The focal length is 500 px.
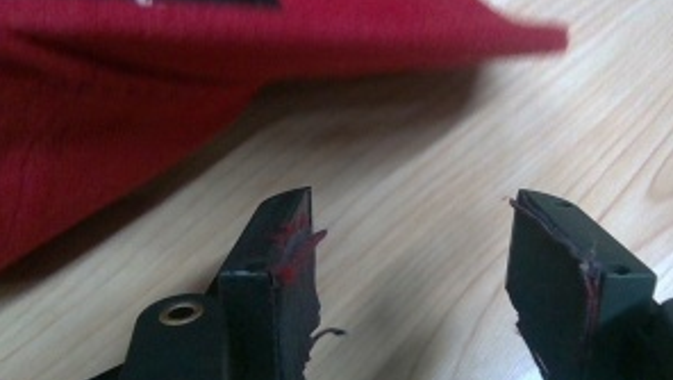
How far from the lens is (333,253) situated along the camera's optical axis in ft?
0.437

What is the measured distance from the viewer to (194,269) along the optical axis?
0.426 feet

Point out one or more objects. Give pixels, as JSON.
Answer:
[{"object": "red cap", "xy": [57, 87]}]

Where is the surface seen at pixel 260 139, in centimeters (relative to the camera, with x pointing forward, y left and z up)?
(15.0, 2.2, 1.5)

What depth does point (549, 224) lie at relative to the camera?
0.276ft

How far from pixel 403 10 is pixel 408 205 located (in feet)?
0.227

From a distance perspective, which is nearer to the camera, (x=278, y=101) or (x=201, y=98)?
(x=201, y=98)

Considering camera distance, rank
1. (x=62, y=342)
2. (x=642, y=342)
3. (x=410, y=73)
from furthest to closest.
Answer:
1. (x=410, y=73)
2. (x=62, y=342)
3. (x=642, y=342)

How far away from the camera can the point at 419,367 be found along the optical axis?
119 millimetres

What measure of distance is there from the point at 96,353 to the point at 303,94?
3.65 inches

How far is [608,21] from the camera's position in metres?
0.183

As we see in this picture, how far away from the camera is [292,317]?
0.080 meters

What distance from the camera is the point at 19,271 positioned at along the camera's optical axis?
0.420ft

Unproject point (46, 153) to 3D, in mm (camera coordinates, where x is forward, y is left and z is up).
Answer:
(117, 66, 8)

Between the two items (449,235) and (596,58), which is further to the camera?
(596,58)

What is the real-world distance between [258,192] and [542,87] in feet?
0.333

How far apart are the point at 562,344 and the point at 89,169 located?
11.1cm

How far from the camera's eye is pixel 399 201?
0.465 ft
